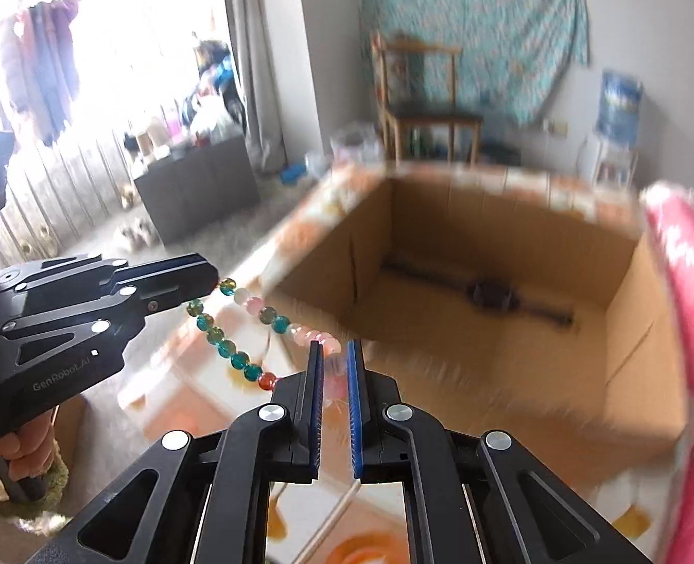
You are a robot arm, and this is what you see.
How far is the point at column 257, row 219 from where the picture was taken? In m, please. Number only.

1.43

How far is the point at column 270, row 184 from where the picture was taken? In m, please. Number only.

1.73

How far is the point at column 237, row 173 from where the picture was taken? In m, please. Number only.

1.40

How far is the point at column 105, row 129 from where the picture was taken? In m, please. Number only.

1.65

